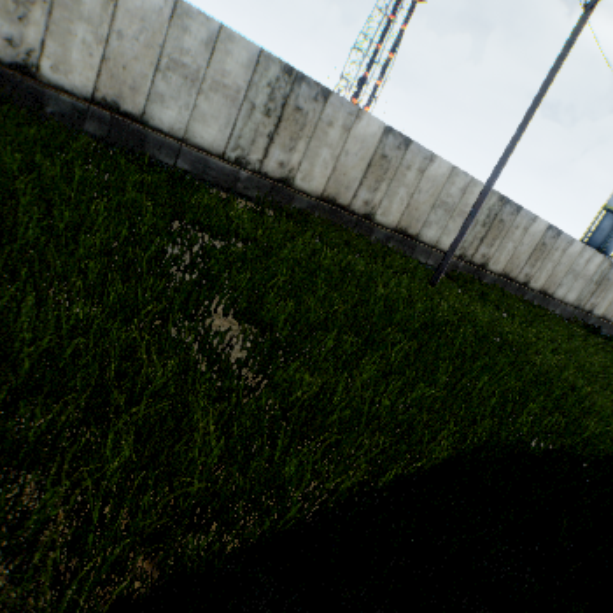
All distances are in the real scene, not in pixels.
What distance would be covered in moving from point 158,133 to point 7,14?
3.84 metres

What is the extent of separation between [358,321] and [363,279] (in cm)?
341

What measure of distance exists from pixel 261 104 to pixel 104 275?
11.3 m

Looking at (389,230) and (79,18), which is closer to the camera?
(79,18)

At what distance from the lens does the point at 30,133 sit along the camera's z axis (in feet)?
36.0

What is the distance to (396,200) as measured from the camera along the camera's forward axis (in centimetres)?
2079

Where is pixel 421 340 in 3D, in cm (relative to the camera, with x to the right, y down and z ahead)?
(225, 72, 1094)

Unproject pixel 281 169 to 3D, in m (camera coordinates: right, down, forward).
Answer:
(-0.75, -3.99, 17.94)

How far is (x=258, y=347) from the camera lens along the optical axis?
7.10m

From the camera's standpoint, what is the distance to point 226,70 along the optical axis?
15888 mm

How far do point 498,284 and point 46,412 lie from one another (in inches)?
948

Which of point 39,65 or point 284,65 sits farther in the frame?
point 284,65

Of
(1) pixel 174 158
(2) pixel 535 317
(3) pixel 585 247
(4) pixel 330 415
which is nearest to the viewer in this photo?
(4) pixel 330 415

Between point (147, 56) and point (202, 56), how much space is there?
1.37 meters

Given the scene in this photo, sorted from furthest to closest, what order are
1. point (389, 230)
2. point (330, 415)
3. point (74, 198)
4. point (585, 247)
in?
1. point (585, 247)
2. point (389, 230)
3. point (74, 198)
4. point (330, 415)

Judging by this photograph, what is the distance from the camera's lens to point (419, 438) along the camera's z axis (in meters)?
6.43

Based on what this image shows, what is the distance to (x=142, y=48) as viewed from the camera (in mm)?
14679

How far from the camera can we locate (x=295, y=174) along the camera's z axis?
18.3 metres

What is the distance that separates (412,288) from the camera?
15.2 meters

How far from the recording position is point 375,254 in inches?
716

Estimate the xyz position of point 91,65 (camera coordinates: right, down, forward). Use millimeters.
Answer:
(-4948, -5402, 14301)

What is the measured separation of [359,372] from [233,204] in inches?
314

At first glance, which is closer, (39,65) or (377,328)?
(377,328)
